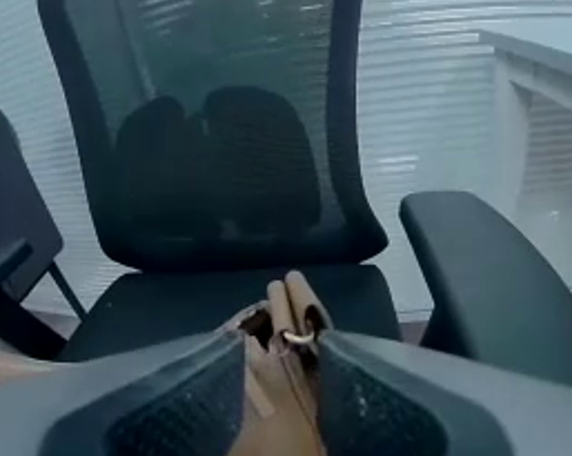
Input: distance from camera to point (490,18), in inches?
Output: 18 inches.
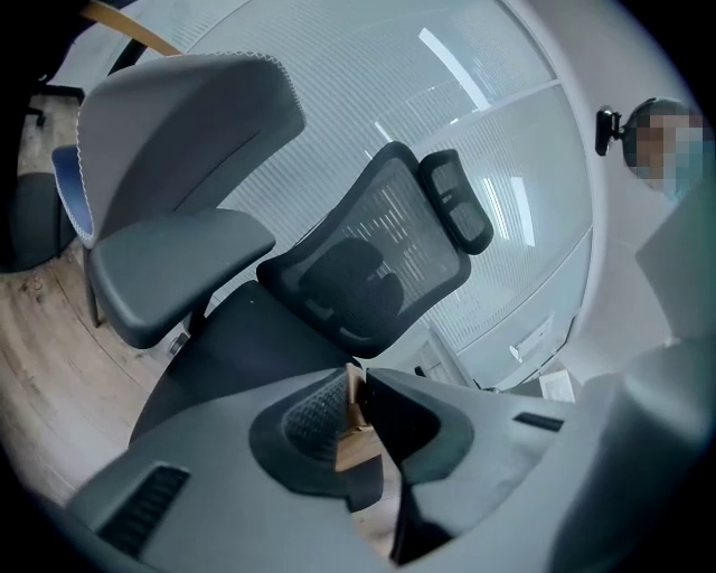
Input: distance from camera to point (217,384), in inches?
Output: 7 inches.
